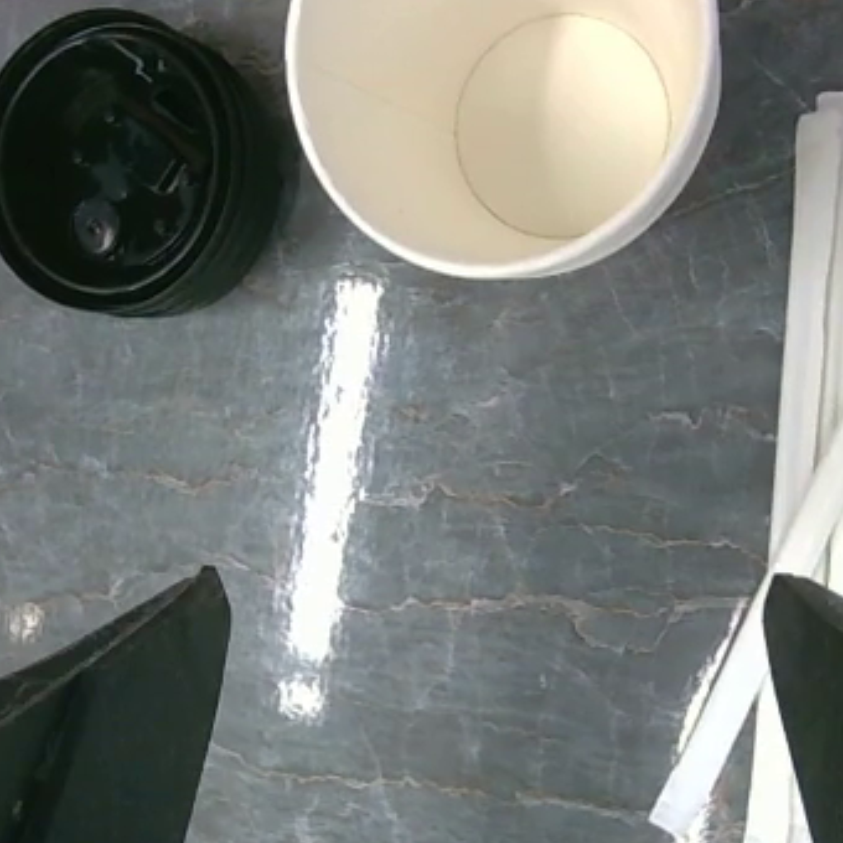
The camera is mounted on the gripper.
Query: How far must I translate sideways so my jaws align with the cup near column 502, row 40?
Result: 0.002 m to the right
Query: Determine the axial distance between the fingertips and the cup near column 502, row 40.
A) 0.188 m B) 0.329 m C) 0.062 m D) 0.108 m
Result: A
